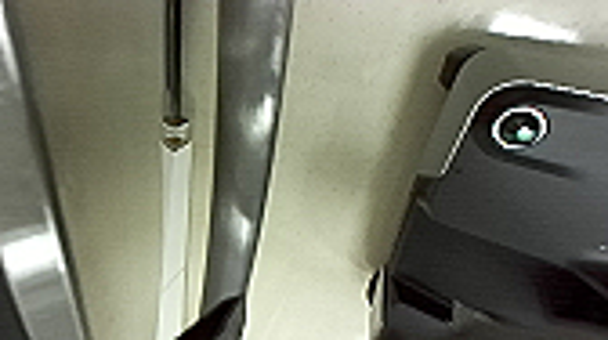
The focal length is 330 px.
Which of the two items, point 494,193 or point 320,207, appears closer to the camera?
point 494,193

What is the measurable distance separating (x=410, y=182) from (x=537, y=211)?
1.126 feet

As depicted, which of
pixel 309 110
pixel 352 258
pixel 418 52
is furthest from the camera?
pixel 352 258

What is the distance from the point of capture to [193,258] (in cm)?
116.3

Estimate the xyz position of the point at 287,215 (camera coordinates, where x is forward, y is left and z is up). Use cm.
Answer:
(93.8, 4.4, -13.0)

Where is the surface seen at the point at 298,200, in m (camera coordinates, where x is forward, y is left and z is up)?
(0.903, 0.013, -0.085)

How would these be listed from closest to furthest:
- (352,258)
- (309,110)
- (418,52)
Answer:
(418,52), (309,110), (352,258)

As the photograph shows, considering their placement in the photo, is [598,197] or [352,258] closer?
[598,197]

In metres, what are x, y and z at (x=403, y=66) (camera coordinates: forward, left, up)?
(0.672, -0.206, 0.212)

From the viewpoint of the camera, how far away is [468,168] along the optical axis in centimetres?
44.0

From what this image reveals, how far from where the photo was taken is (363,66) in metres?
0.701

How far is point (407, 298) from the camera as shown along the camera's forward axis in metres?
0.608

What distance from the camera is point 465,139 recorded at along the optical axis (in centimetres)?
42.7

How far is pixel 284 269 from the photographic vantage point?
3.444 ft

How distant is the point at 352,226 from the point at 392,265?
0.246 meters

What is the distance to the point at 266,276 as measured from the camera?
3.583 ft

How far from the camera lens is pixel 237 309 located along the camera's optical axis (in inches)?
5.00

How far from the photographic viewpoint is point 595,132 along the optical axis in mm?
366

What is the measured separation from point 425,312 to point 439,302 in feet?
0.119

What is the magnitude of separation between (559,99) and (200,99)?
29.78 inches

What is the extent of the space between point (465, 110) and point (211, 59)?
0.613 m

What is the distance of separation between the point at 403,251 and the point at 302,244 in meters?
0.414

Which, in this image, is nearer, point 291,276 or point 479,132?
point 479,132
